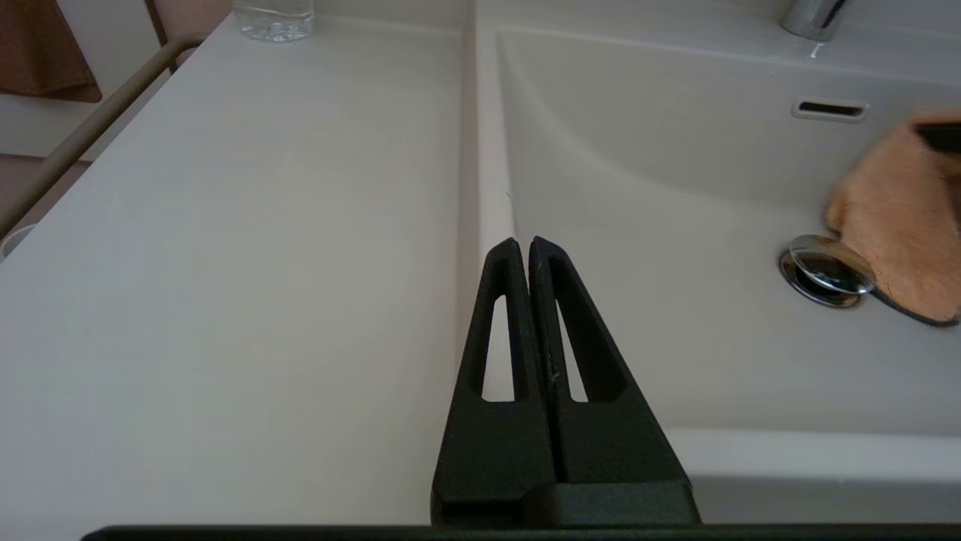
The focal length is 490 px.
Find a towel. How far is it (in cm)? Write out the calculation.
Location: (897, 226)
Edges: (893, 131), (893, 305)
Size in the image = 305 - 131 = 174 px
Real size ~ 14.9 cm
Distance = focal length * real size / size in the image = 490 * 14.9 / 174 = 42.0 cm
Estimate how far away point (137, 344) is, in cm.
21.6
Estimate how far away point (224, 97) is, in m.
0.354
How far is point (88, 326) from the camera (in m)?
0.219
